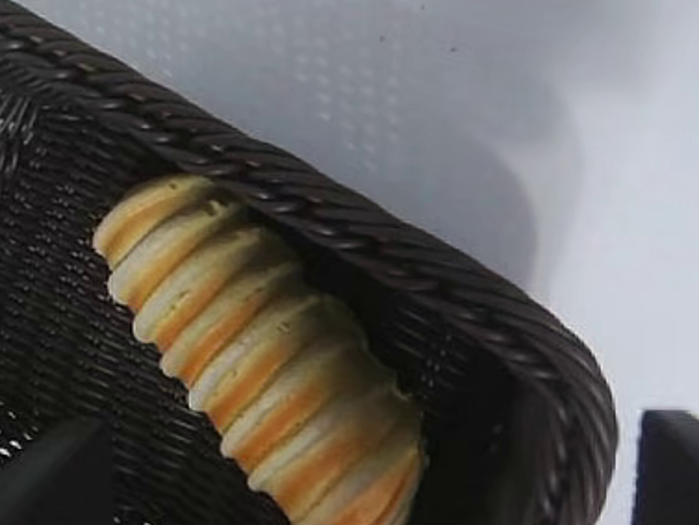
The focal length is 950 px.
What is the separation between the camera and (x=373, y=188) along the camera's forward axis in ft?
1.09

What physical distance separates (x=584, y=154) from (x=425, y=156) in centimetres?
5.4

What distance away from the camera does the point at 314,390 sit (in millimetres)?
288

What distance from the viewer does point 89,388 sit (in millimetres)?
359

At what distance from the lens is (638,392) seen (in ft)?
0.99

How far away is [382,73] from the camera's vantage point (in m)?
0.34

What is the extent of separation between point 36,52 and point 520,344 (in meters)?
0.15

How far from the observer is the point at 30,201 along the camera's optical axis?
0.37 m

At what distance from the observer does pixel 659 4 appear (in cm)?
30.8

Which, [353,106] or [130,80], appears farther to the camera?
[353,106]

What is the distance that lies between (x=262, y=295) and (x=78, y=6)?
0.513 feet

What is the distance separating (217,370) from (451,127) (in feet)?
0.38

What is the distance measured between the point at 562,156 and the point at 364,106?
0.07 metres

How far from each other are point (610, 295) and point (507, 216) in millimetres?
43

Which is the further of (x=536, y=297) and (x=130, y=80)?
(x=536, y=297)

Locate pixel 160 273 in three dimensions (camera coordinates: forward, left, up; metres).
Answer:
(0.306, 0.061, -0.004)

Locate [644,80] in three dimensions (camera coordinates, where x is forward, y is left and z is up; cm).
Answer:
(30.8, -9.6, 5.9)

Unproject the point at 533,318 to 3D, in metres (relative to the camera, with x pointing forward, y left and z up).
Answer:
(0.219, -0.042, -0.013)

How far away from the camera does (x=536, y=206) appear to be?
31.6 cm

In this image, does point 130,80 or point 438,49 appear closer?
point 130,80

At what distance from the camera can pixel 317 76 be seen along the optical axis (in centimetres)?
34.3
